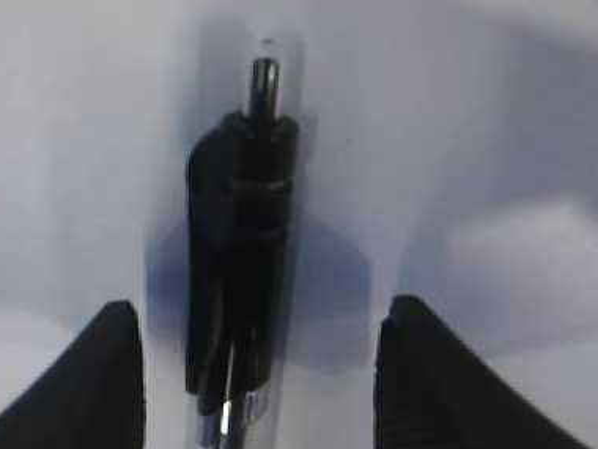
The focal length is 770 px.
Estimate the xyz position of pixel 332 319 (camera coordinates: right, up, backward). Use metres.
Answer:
(0.005, -0.015, -0.128)

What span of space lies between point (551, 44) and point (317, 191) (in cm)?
3.9

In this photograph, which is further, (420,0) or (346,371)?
(346,371)

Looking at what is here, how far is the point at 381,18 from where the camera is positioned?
0.107 meters

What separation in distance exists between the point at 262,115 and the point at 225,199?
1.3 cm

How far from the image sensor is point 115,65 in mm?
112

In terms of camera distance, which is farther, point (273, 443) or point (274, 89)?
point (273, 443)

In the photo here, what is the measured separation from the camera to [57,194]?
121 millimetres

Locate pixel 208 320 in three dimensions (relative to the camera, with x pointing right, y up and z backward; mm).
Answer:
(-14, -15, -120)

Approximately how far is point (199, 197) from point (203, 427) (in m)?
0.040

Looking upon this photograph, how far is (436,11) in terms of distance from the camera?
0.106 m

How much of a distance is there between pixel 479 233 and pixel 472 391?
0.112 ft

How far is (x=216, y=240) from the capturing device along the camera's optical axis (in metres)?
0.114

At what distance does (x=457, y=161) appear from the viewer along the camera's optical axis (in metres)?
0.115

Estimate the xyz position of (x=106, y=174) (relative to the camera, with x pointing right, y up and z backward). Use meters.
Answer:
(-0.030, 0.008, -0.119)

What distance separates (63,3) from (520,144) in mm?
69

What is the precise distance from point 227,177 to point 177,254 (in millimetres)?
21

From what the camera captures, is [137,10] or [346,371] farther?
[346,371]

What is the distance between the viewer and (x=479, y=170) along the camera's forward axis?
11.6 cm

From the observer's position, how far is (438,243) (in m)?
0.121

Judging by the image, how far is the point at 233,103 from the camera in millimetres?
113
